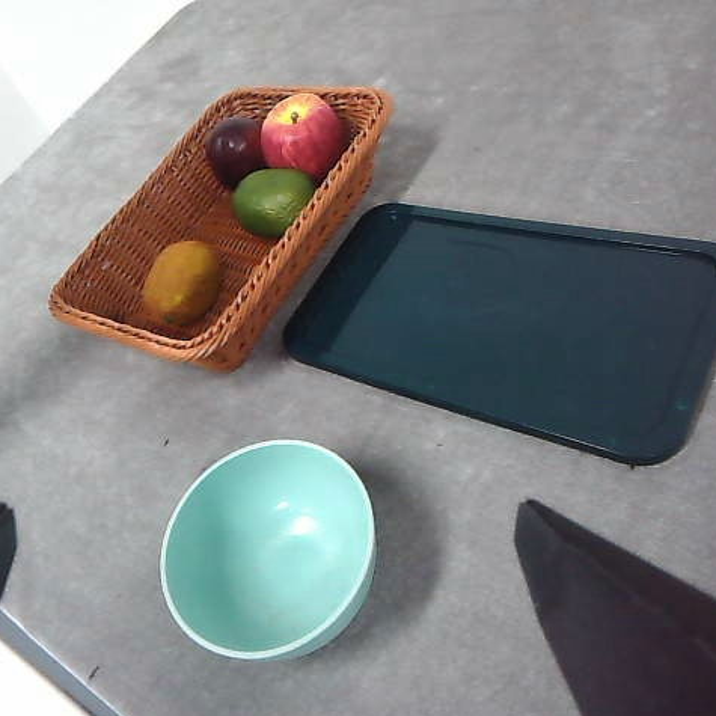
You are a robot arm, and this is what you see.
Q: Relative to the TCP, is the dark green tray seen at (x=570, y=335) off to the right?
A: yes
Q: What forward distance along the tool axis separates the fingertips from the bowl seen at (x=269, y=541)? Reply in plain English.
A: The approach depth from the fingertips to the bowl seen at (x=269, y=541) is about 23.3 cm.
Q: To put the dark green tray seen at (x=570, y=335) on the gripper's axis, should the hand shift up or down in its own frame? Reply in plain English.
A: In the end effector's frame, the vertical direction toward the dark green tray seen at (x=570, y=335) is down.
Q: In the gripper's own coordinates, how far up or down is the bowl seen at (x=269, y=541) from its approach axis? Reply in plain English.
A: In the gripper frame, the vertical correction needed to align with the bowl seen at (x=269, y=541) is 17.5 cm down.
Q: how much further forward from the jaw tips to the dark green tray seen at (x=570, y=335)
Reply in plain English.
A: Ignoring sideways offset, the dark green tray seen at (x=570, y=335) is ahead of the fingertips along the approach axis by 29.6 cm.
